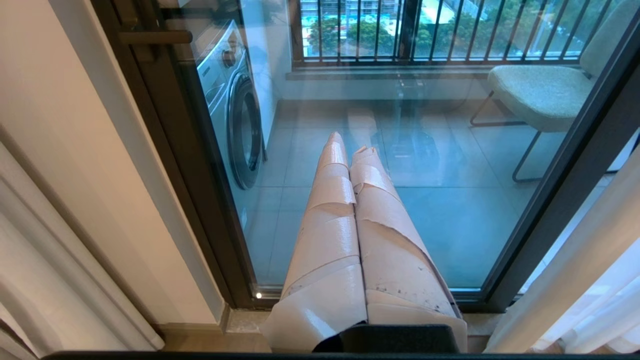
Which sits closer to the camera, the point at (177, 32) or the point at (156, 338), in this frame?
The point at (177, 32).
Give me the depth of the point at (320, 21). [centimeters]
59.5 cm.
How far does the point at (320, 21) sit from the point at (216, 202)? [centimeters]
51.1 cm.
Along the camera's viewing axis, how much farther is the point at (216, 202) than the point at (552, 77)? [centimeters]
21.2 cm.
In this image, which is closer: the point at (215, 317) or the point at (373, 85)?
The point at (373, 85).
